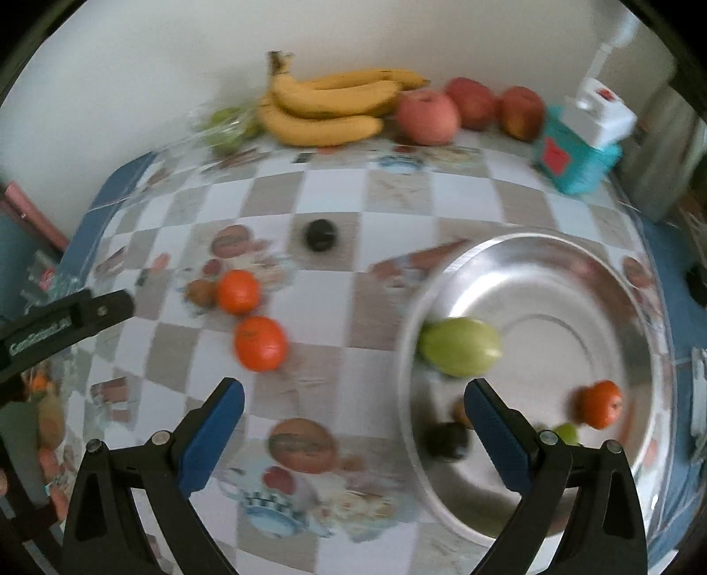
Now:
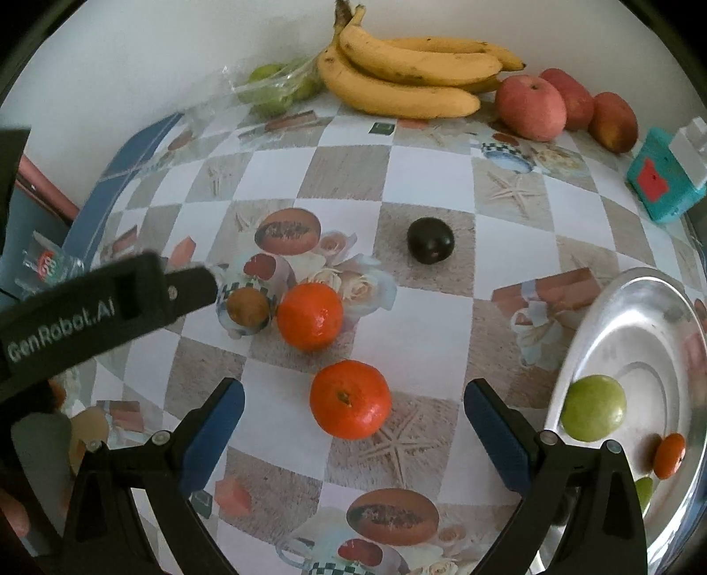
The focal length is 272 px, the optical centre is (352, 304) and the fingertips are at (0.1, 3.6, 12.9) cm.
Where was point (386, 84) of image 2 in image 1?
[307, 121]
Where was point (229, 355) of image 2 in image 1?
[189, 330]
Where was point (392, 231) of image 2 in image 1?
[300, 233]
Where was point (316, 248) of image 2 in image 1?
[248, 251]
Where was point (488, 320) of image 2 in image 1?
[367, 287]
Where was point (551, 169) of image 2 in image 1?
[442, 166]
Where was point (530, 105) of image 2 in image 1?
[418, 116]
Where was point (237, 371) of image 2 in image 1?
[194, 339]
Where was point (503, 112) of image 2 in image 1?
[401, 126]
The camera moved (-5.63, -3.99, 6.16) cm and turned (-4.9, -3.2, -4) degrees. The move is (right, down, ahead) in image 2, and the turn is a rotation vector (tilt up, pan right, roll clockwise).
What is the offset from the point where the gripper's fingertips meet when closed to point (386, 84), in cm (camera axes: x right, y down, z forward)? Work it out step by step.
Same point in image 1: (307, 121)
Lens distortion: too large to triangulate
Estimated depth ≈ 19.2 cm
Right of the camera ≈ 3.3 cm
Down from the camera ≈ -20.6 cm
Offset = (right, down, depth) − fingertips = (3.3, -20.6, 19.2) − (0.1, 3.6, 12.9) = (3.2, -24.2, 6.3) cm
Between the fingers? no
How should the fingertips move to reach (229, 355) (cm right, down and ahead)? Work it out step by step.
Same point in image 1: (189, 330)
Lens distortion: large, but it mostly cancels out here
Corrected for the turn = (189, 330) rotated by (4.9, 3.2, 4) degrees = (209, 296)
Shift in y = 296 − 355 = -59 px
Pixels from centre = 296 − 304 = -8 px
Depth = (focal length × move down − pixels from centre × move ahead) ÷ shift = (272 × (-3.99) − (-8) × 6.16) ÷ (-59) = (-1085.28 − (-49.28)) ÷ (-59) = -1036 ÷ (-59) = 17.6 cm
Right of the camera ≈ -8.7 cm
Down from the camera ≈ 3.7 cm
Offset = (right, down, depth) − fingertips = (-8.7, 3.7, 17.6) − (0.1, 3.6, 12.9) = (-8.8, 0.1, 4.7) cm
Between the fingers? no
